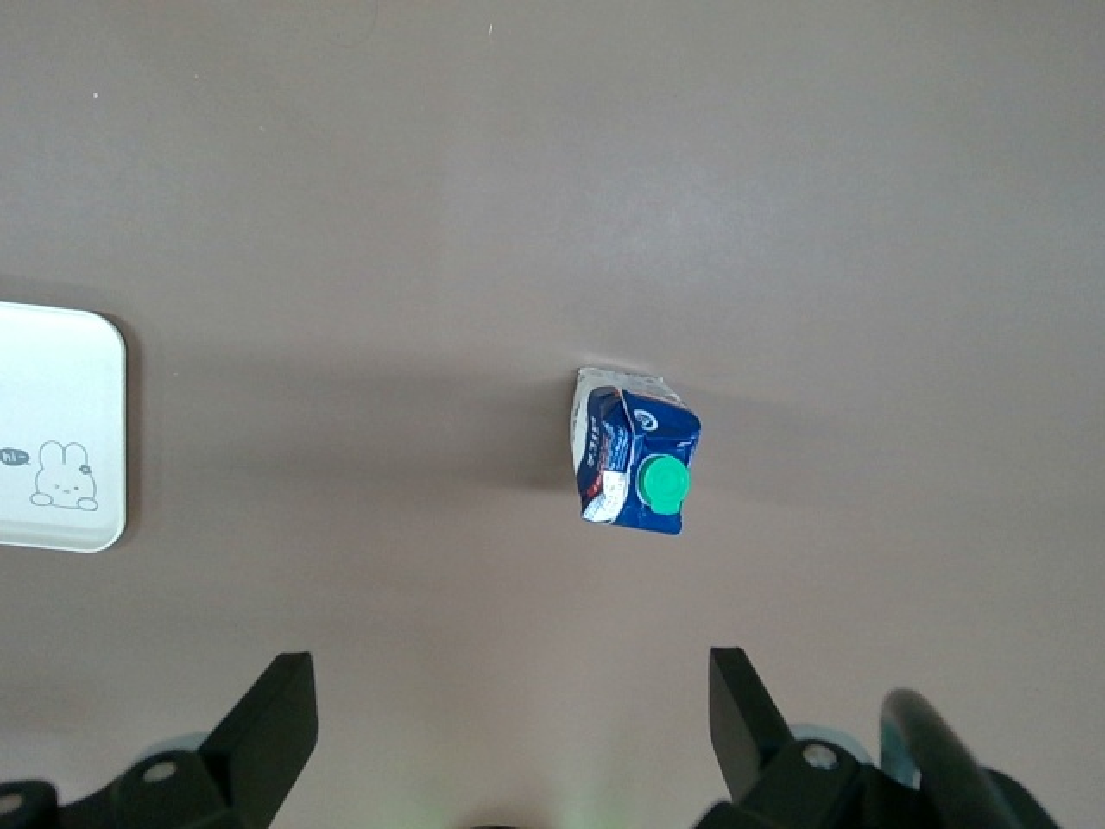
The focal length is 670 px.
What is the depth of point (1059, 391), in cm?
60.3
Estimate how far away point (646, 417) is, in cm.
42.6
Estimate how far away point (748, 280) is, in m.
0.580
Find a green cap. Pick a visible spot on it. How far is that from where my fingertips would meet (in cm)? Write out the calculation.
Where the fingertips would meet: at (512, 660), depth: about 16.4 cm
Green cap: at (662, 479), depth: about 41.2 cm
Forward = object depth - fingertip depth = 41.2 - 16.4 = 24.8 cm
Right of the fingertips: about 7.6 cm
Down from the fingertips: about -2.2 cm
Total distance = sqrt(forward^2 + right^2 + down^2) = sqrt(24.8^2 + 7.6^2 + (-2.2)^2) = 26.0 cm
